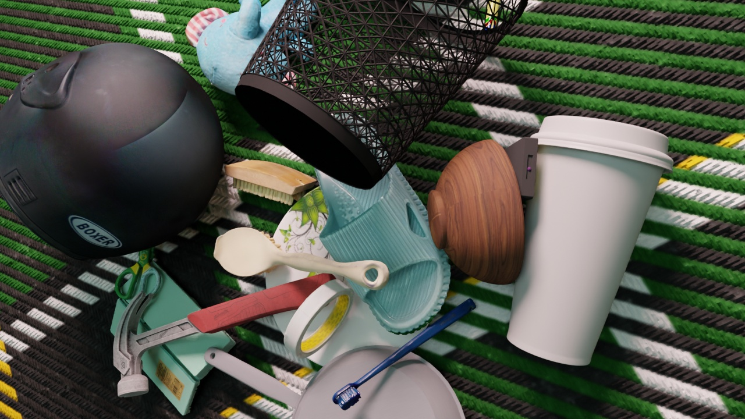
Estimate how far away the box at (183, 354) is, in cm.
74.0
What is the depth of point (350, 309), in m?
0.635
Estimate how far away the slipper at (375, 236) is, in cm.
59.8
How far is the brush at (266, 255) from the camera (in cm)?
58.6
